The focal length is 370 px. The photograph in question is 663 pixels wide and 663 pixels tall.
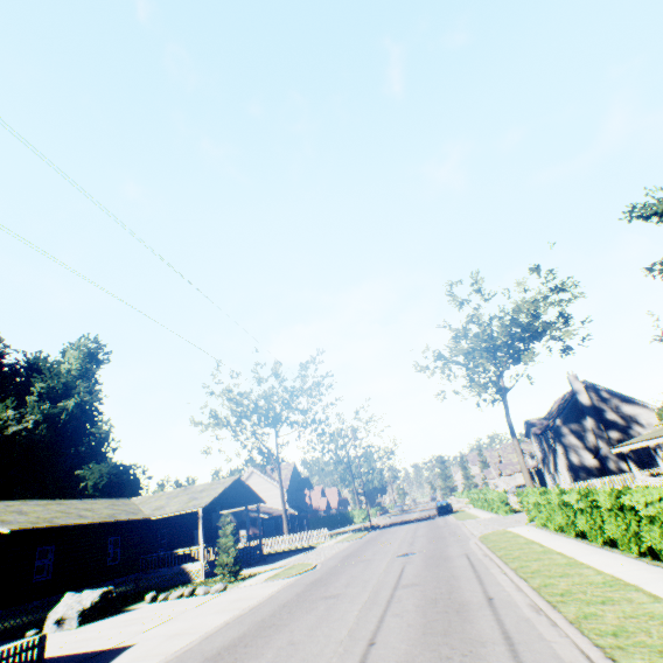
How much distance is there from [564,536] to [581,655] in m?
11.9

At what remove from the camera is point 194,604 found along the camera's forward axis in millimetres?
16049

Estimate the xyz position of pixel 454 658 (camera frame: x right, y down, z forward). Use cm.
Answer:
(214, 574, 640)

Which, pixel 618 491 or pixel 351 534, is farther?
pixel 351 534

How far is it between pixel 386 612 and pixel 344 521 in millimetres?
59659

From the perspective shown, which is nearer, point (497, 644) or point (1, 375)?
point (497, 644)

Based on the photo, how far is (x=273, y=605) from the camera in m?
12.9

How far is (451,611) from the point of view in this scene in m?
8.97

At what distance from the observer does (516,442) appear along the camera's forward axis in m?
36.3

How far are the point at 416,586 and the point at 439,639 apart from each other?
5.14 metres

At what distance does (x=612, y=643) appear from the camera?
5.73 m

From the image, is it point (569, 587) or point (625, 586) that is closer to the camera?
point (625, 586)

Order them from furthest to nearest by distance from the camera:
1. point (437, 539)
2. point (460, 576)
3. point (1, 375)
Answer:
point (1, 375)
point (437, 539)
point (460, 576)

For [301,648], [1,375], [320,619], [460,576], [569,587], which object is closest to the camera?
[301,648]

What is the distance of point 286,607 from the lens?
12.2m

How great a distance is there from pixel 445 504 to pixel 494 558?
33.4 metres

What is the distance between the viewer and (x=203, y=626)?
457 inches

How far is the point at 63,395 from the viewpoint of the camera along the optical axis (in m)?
40.9

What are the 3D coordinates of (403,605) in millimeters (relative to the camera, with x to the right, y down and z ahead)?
(1972, 7617, 10150)

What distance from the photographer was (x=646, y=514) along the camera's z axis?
31.2 feet

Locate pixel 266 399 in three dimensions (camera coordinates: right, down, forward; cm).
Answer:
(-720, 771, 4078)

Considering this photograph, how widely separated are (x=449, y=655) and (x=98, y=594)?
17.8 meters

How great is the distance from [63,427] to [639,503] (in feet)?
159
